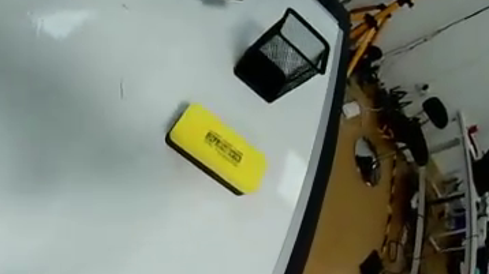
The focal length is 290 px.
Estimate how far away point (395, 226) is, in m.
1.92
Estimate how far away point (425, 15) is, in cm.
169.0
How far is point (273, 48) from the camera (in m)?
0.32
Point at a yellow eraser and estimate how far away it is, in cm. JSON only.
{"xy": [197, 137], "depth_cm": 28.8}
